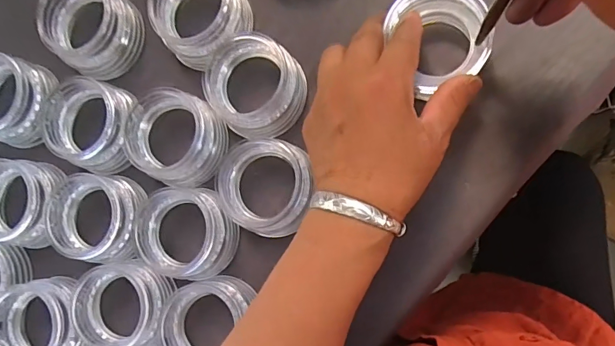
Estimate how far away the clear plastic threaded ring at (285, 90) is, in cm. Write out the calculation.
Edge pixels: (218, 50), (293, 125)
Physical size ≈ 7.5 cm
Apparent size = sqrt((293 - 218)^2 + (125 - 50)^2) = 106 px
Focal length ≈ 420 px
Depth = focal length * physical size / apparent size = 420 * 7.5 / 106 = 29.7 cm
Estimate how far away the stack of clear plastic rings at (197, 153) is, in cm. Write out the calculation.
Edge pixels: (124, 136), (228, 136)
Physical size ≈ 7.5 cm
Apparent size = 228 - 124 = 104 px
Depth = focal length * physical size / apparent size = 420 * 7.5 / 104 = 30.3 cm
